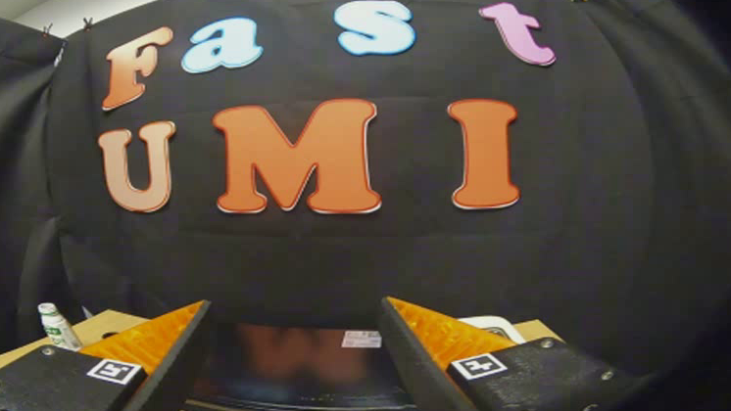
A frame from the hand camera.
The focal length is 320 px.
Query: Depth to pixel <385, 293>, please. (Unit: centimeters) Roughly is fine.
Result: 73 cm
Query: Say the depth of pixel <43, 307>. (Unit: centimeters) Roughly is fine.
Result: 36 cm
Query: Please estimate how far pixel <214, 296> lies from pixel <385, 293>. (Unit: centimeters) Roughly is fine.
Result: 43 cm
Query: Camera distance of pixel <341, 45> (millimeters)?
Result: 678 mm
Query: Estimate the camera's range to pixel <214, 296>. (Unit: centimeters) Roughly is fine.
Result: 73 cm
